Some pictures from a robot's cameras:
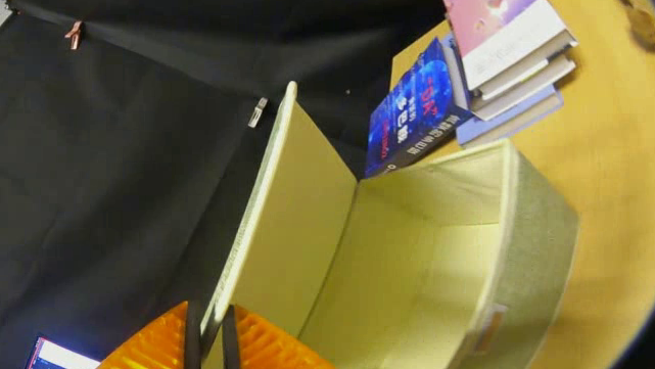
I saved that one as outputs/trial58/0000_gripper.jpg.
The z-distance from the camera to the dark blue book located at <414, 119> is 51.4 cm.
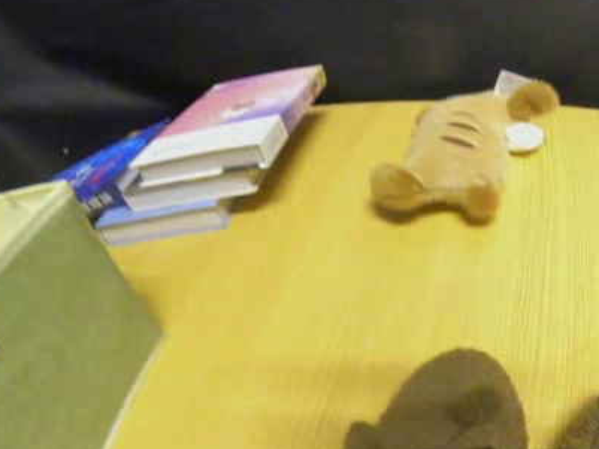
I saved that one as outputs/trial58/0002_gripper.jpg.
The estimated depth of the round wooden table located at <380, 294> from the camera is 37.4 cm.
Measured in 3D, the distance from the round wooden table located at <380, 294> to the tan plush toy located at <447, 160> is 15.3 cm.
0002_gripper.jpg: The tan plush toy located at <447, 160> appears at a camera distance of 42.0 cm.
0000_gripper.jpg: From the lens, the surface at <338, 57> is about 89.1 cm away.
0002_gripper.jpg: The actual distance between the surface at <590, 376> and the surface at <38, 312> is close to 36.4 cm.
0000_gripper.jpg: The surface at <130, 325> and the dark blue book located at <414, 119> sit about 87.2 cm from each other.
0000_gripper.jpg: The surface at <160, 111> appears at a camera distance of 92.4 cm.
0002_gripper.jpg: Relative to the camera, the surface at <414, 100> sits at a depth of 75.3 cm.
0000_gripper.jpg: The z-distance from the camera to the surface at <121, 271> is 74.4 cm.
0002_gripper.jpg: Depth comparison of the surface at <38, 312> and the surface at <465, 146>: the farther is the surface at <465, 146>.
